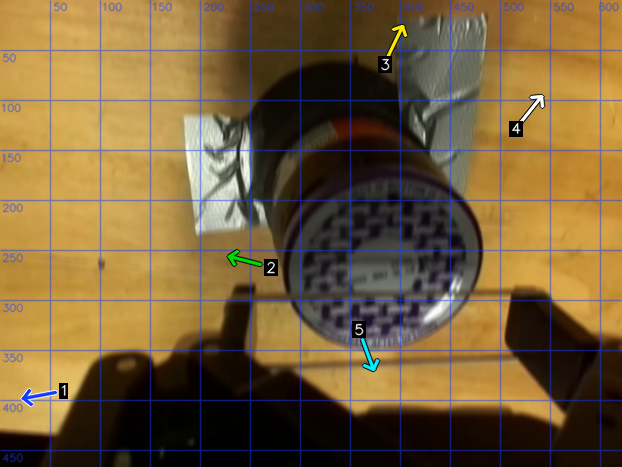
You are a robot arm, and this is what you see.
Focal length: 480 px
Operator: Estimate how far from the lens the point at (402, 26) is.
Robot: Depth: 25 centimeters.
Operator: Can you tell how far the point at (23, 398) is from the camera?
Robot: Depth: 34 centimeters.
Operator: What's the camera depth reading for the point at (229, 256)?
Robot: Depth: 30 centimeters.
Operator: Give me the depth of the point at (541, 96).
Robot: The camera is 28 centimeters from the point at (541, 96).
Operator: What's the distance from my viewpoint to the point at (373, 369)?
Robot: It's roughly 35 centimeters from the lens.
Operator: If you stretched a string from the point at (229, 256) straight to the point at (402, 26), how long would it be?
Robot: Roughly 17 centimeters.
